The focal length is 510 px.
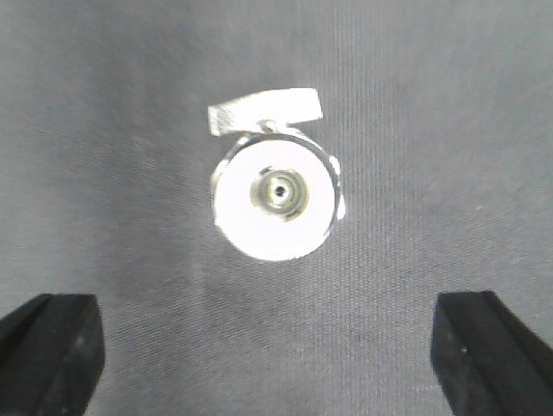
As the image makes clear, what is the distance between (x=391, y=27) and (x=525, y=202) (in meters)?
0.110

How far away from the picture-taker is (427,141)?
0.259 metres

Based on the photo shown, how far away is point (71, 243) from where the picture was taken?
0.883ft

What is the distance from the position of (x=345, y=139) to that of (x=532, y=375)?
18.6cm

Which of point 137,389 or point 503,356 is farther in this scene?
point 137,389

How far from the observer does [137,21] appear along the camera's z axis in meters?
0.256

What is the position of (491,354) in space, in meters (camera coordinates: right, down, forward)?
(0.037, 0.025, 0.091)

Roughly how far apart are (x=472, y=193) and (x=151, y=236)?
16.5 centimetres

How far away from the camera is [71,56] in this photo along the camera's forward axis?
0.261 metres

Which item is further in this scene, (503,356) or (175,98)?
(175,98)

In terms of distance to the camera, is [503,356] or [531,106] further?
[531,106]

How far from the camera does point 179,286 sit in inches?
10.43

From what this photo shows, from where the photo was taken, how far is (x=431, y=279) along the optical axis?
26.7cm

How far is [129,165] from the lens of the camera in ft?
0.863

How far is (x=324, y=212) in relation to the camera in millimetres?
193

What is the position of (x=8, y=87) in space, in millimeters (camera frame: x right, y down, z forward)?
(-141, -63, 264)

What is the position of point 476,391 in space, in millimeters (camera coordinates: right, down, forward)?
(33, 30, 88)

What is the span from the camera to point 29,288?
273 millimetres

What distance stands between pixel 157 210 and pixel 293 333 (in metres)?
0.095

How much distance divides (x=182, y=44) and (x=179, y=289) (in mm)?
126

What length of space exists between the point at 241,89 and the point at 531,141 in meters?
0.147
